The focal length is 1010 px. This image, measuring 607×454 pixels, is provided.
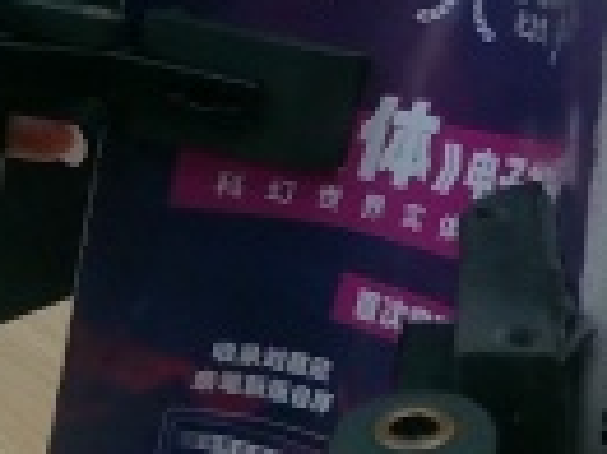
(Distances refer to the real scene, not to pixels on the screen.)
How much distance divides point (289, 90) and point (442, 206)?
0.114 feet

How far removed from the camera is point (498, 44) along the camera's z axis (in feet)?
0.590

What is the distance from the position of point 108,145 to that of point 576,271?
132 millimetres

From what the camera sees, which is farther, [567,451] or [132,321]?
[132,321]

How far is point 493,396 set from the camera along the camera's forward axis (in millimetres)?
75

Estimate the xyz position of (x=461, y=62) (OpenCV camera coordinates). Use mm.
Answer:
(29, -30, 183)

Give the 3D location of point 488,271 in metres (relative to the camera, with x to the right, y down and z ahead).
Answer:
(0.016, 0.004, 0.087)

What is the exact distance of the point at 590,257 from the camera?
7.3cm

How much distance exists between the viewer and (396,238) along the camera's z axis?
190mm

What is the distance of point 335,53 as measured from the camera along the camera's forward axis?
0.183 m

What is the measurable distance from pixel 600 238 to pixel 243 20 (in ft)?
0.423

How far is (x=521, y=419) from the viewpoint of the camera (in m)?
0.075

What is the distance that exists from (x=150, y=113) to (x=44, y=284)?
4.097 feet

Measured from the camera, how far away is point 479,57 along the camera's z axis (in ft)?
0.595

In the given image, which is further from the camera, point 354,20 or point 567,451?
point 354,20

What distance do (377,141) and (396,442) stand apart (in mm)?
123

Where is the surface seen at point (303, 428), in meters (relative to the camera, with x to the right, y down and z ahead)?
(0.001, 0.039, 0.198)

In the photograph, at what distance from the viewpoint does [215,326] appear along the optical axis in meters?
0.199

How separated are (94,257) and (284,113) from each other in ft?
0.151

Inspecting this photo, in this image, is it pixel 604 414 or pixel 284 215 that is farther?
pixel 284 215

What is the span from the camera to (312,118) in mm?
186
